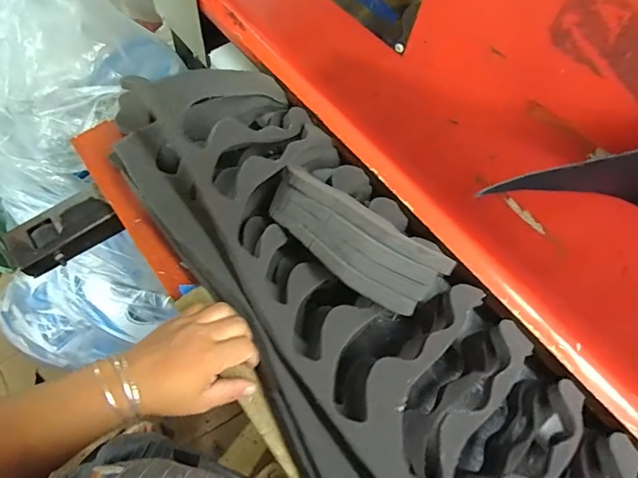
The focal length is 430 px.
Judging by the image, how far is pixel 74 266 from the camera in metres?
0.876

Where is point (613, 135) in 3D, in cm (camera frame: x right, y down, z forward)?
(18.4, -6.7, 29.8)

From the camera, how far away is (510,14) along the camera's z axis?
0.303 m

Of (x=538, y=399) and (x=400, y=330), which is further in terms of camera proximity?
(x=400, y=330)

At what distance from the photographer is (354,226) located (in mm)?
424

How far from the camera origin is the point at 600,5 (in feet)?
0.866

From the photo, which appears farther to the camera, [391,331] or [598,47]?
[391,331]

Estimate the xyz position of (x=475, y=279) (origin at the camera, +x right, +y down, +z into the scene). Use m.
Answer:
(0.160, 0.041, 0.485)

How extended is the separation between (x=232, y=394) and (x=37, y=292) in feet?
2.780

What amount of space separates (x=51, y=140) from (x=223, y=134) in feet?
1.246

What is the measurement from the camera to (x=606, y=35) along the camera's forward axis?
27.1cm

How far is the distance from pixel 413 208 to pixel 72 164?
56.1 cm

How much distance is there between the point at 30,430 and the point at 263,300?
21.9 centimetres

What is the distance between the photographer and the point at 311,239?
44.4 centimetres

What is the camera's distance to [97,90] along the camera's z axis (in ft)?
2.136

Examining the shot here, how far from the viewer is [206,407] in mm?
394

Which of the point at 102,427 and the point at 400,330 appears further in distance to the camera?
the point at 400,330

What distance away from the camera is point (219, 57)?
656 mm

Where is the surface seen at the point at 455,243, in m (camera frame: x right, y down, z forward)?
(0.143, 0.003, 0.491)

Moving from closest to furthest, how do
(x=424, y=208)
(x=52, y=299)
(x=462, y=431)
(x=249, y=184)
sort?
(x=462, y=431)
(x=249, y=184)
(x=424, y=208)
(x=52, y=299)

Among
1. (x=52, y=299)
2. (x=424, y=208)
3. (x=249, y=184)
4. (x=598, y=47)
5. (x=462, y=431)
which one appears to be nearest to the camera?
(x=598, y=47)

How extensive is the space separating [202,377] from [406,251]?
216mm

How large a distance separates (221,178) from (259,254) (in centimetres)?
11.6
